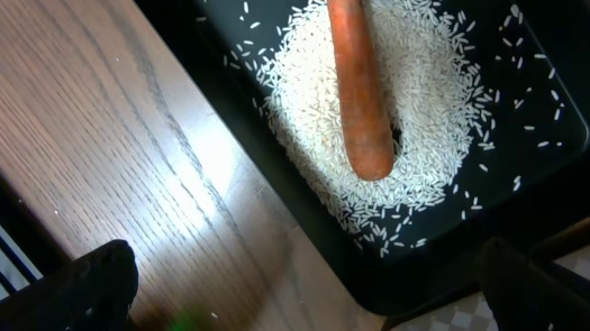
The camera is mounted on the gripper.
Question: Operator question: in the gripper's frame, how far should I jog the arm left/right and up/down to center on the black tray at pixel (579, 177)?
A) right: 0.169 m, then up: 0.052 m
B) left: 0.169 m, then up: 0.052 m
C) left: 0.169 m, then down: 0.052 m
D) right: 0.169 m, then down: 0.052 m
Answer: D

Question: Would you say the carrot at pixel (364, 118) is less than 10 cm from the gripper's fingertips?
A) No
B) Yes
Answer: A

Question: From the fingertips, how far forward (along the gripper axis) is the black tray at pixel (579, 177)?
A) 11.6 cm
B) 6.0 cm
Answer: A

